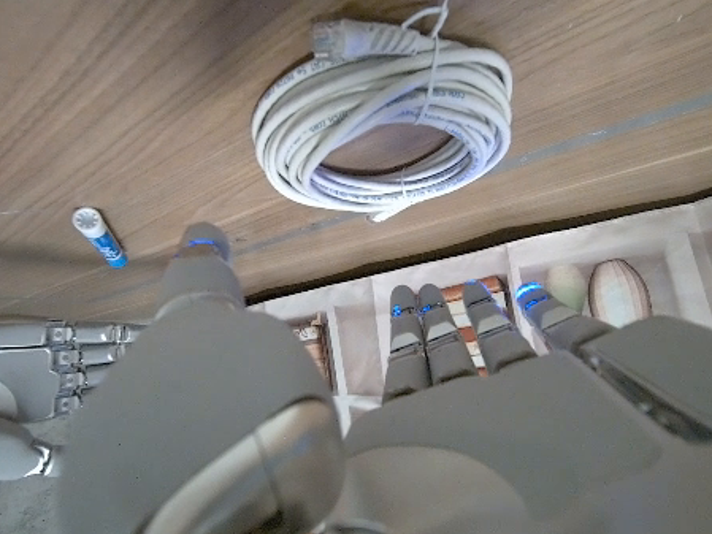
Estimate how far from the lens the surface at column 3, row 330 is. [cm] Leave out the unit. 32.1
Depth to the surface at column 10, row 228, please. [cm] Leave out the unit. 31.1
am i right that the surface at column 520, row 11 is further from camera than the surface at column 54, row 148 no
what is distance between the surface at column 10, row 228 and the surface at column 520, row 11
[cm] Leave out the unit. 40.4
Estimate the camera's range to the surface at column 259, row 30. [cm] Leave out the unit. 15.2
